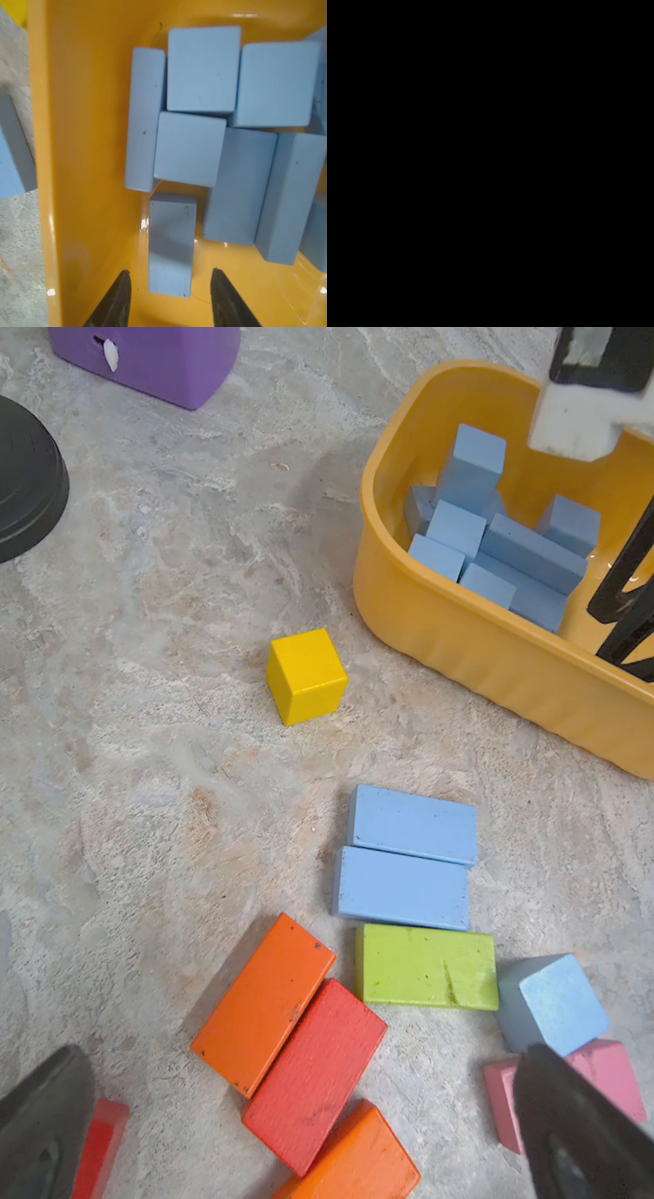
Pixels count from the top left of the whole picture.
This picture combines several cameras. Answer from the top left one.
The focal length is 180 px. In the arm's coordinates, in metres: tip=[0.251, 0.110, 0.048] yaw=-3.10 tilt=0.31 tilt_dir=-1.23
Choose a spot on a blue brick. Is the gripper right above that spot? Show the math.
Blue brick: at (171, 243)
Spot straight below the gripper: (175, 256)
Error right in the image ≈ -0.003 m
Error up in the image ≈ 0.007 m
Image right, in the arm's axes = (cos(yaw), sin(yaw)) = (cos(-3.10), sin(-3.10)) = (-0.999, -0.042)
Image up, in the arm's axes = (-sin(yaw), cos(yaw)) = (0.042, -0.999)
Move = error right × image right + error up × image up = -0.003 × (-0.999, -0.042) + 0.007 × (0.042, -0.999) = (0.003, -0.007) m
New position = tip + move = (0.251, 0.110) + (0.003, -0.007) = (0.254, 0.103) m
Length of the move = √(0.003² + (-0.007)²) = 0.008 m
Lined up (within 0.02 m)? 0.008 < 0.02, so yes
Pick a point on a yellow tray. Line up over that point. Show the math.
Yellow tray: at (92, 142)
Spot straight below the gripper: (175, 256)
Error right in the image ≈ -0.032 m
Error up in the image ≈ 0.063 m
Image right, in the arm's axes = (cos(yaw), sin(yaw)) = (cos(-3.10), sin(-3.10)) = (-0.999, -0.042)
Image up, in the arm's axes = (-sin(yaw), cos(yaw)) = (0.042, -0.999)
Move = error right × image right + error up × image up = -0.032 × (-0.999, -0.042) + 0.063 × (0.042, -0.999) = (0.035, -0.062) m
New position = tip + move = (0.251, 0.110) + (0.035, -0.062) = (0.286, 0.048) m
Length of the move = √(0.035² + (-0.062)²) = 0.071 m
Lined up already (within 0.02 m)? 0.071 ≥ 0.02, so no
